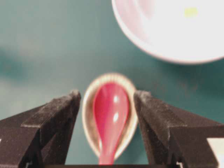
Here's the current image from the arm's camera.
Query: Which lies at a shorter distance from the camera: the point at (188,49) or the point at (173,59)?
A. the point at (173,59)
B. the point at (188,49)
Result: A.
Query: Depth to the spoon located at (110,115), please.
A. 25 centimetres
B. 50 centimetres
Result: A.
Query: delta depth the point at (26,14) vs the point at (120,114)?
A. 14 centimetres
B. 8 centimetres
Result: B.
Query: how far apart the point at (104,58) and the spoon located at (110,115)
A. 8 centimetres
B. 4 centimetres
Result: A.
